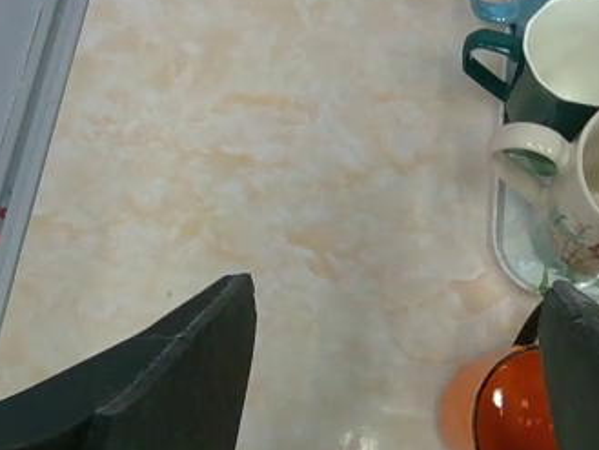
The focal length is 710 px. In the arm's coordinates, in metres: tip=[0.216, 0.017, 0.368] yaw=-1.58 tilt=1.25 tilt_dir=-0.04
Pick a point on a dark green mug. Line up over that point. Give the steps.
Dark green mug: at (583, 51)
Where the gripper would land: (342, 428)
Error right in the image ≈ 0.149 m
Error up in the image ≈ 0.230 m
Image right, in the arm's axes = (cos(yaw), sin(yaw)) = (cos(-1.58), sin(-1.58)) = (-0.009, -1.000)
Image up, in the arm's axes = (-sin(yaw), cos(yaw)) = (1.000, -0.009)
Move = error right × image right + error up × image up = 0.149 × (-0.009, -1.000) + 0.230 × (1.000, -0.009) = (0.229, -0.151) m
Target = tip + move = (0.216, 0.017) + (0.229, -0.151) = (0.445, -0.134) m
Distance to move = √(0.229² + (-0.151)²) = 0.274 m
Lined up to begin with (within 0.02 m)? 0.274 ≥ 0.02, so no
